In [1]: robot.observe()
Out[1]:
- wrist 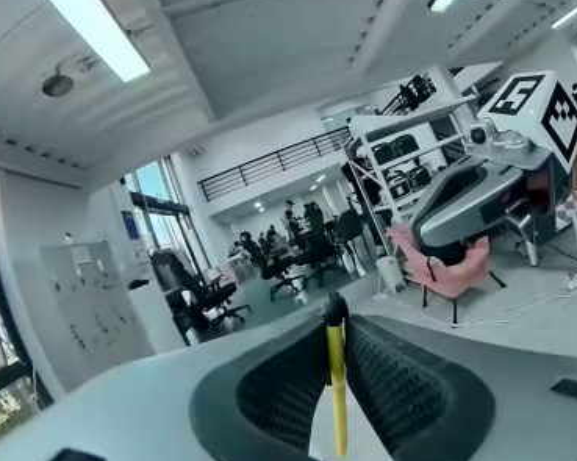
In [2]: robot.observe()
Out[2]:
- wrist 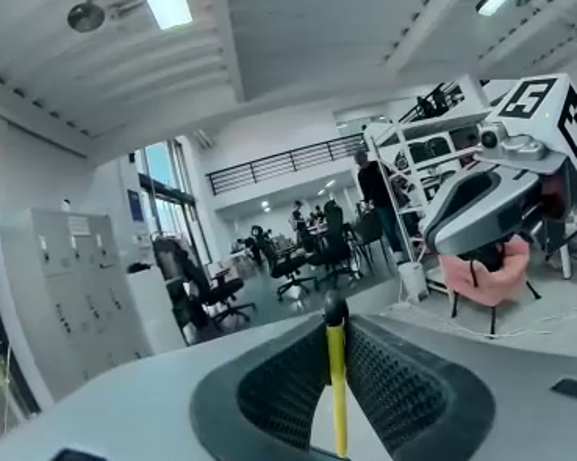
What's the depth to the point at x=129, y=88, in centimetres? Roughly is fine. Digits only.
237
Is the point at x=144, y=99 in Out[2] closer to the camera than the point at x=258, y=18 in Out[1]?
No.
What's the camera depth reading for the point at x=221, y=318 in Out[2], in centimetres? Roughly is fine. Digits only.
428
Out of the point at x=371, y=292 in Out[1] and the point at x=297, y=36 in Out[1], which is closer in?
point at x=297, y=36 in Out[1]
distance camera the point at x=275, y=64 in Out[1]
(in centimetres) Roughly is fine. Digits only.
288
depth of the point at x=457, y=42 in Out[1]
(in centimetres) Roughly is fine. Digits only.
321
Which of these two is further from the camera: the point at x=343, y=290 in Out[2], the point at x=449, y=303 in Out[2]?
point at x=343, y=290 in Out[2]
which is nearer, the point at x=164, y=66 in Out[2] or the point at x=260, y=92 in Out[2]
point at x=164, y=66 in Out[2]
